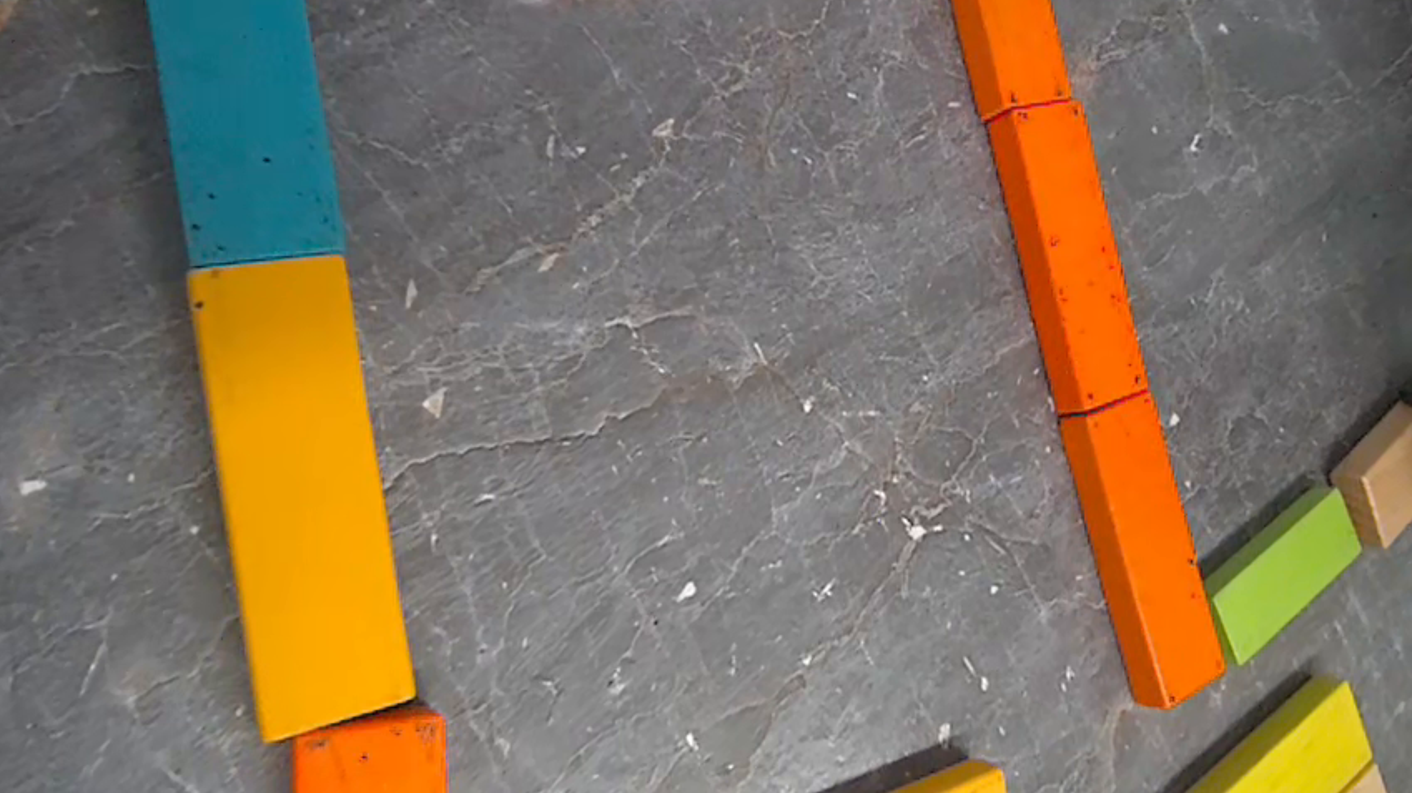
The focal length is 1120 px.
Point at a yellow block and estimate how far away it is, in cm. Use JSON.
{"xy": [293, 443], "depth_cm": 22.8}
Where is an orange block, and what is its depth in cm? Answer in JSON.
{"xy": [360, 768], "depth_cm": 22.7}
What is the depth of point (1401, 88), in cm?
46.4
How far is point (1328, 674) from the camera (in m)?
0.401
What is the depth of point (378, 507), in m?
0.235
